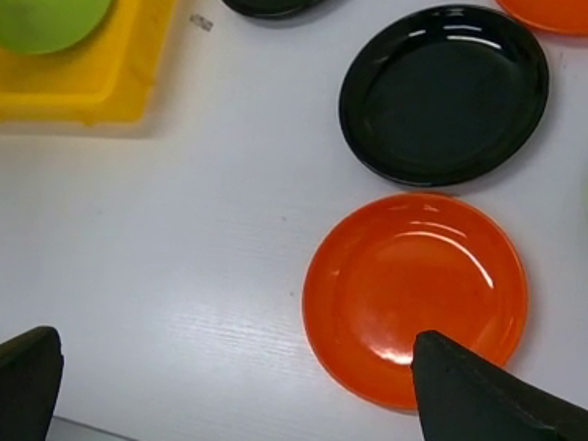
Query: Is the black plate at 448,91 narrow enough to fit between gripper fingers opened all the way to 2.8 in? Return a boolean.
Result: False
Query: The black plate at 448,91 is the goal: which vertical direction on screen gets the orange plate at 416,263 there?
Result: Up
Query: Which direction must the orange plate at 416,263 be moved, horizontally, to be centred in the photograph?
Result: Left
